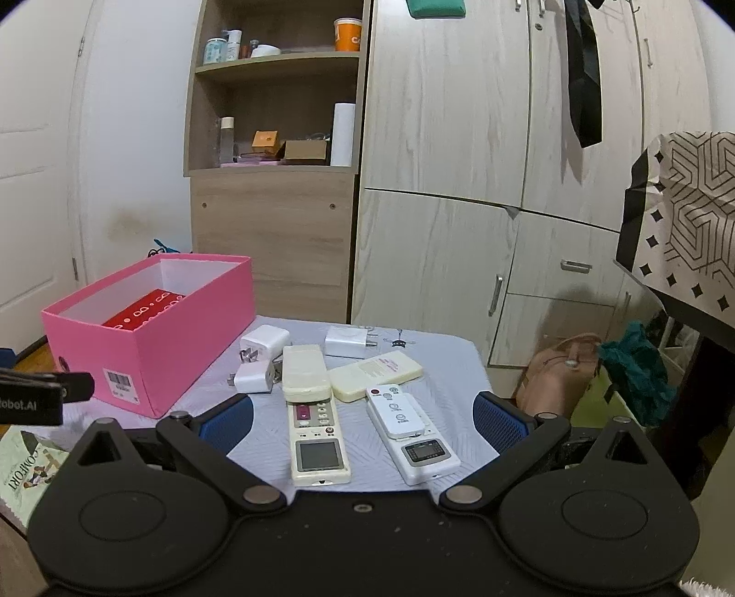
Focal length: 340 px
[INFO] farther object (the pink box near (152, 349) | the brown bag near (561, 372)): brown bag
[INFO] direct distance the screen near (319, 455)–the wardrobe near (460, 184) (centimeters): 68
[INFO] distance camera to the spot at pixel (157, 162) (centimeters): 114
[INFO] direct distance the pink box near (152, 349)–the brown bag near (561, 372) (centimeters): 86
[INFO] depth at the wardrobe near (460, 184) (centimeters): 73
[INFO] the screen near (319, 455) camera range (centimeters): 29
